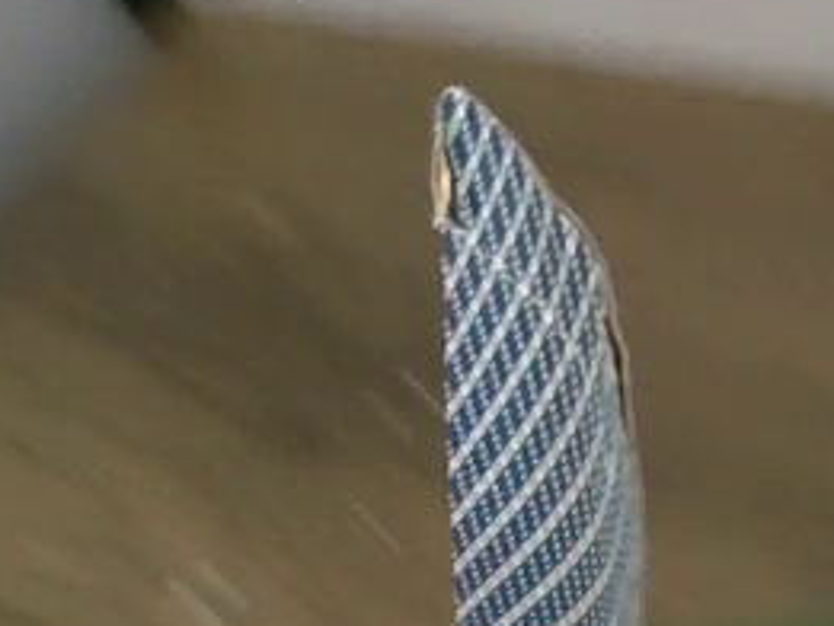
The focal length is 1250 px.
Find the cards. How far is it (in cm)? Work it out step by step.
Location: (535, 458)
Endpoints: (447, 450), (632, 439)
Span in the image = sqrt((632 - 447)^2 + (450 - 439)^2) = 185 px
True span ≈ 1.4 cm
Depth = focal length * true span / span in the image = 1250 * 1.4 / 185 = 9.5 cm
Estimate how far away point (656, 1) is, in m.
0.665
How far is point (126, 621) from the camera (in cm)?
55.1
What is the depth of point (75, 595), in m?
0.568
